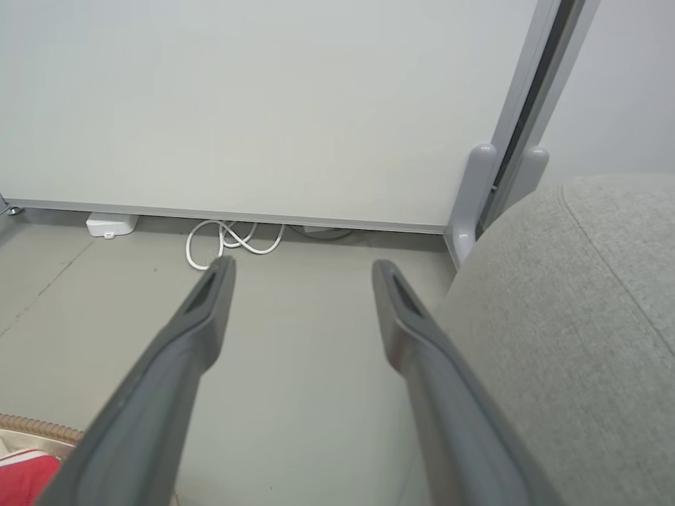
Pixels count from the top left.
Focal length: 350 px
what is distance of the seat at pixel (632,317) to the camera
Approximately 18.0cm
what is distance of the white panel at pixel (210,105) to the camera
Approximately 52.5cm
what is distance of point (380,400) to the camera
Approximately 48.4cm
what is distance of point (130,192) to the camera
Approximately 63.8cm
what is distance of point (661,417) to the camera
Approximately 14.8cm
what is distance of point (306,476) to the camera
Approximately 40.4cm
